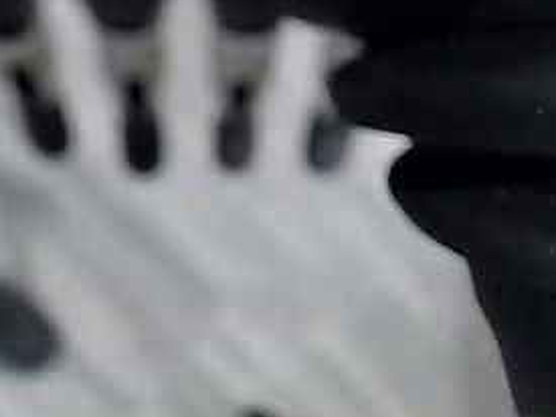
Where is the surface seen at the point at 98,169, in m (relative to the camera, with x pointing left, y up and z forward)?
(0.182, 0.039, 0.633)

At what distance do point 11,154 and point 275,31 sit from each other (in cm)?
50.0

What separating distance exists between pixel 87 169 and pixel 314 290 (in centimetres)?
29.0

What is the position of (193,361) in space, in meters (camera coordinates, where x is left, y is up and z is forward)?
(0.094, -0.168, 0.676)

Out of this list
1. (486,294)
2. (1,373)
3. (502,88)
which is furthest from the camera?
(1,373)

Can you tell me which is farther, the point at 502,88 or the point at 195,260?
the point at 195,260

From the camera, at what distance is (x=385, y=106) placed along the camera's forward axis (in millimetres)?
79

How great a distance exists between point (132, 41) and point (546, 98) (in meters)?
0.112

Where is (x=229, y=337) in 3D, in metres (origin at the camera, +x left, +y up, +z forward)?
(0.055, -0.144, 0.694)

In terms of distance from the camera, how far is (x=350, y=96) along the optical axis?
83mm

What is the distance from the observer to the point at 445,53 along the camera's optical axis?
0.071 metres

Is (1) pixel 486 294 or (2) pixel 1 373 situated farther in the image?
(2) pixel 1 373

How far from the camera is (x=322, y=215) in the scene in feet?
2.427

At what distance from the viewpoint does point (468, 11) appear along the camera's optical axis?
69 mm

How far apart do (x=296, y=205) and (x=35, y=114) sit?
542 millimetres

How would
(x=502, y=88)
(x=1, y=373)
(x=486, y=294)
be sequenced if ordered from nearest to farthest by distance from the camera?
(x=502, y=88) → (x=486, y=294) → (x=1, y=373)

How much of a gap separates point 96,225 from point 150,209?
0.060 m

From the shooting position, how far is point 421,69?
0.073m

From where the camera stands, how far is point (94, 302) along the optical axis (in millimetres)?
630

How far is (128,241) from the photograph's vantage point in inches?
25.47

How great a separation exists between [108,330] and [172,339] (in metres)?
0.071

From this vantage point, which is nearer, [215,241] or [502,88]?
[502,88]

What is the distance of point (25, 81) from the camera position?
0.177m
